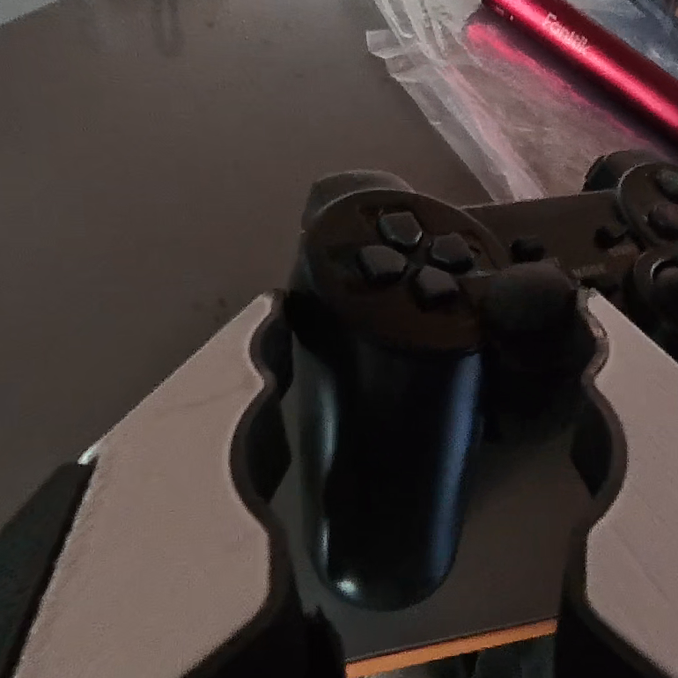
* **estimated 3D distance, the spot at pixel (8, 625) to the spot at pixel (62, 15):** 21.1 cm.
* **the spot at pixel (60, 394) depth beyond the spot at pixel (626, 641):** 10.4 cm.
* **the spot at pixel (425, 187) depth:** 23.1 cm.
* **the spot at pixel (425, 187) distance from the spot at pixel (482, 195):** 2.0 cm.
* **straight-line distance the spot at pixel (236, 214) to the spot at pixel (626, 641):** 16.7 cm.
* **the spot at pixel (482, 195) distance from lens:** 23.5 cm.
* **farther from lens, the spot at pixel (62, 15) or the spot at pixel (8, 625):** The spot at pixel (62, 15).
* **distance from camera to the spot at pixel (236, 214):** 20.8 cm.
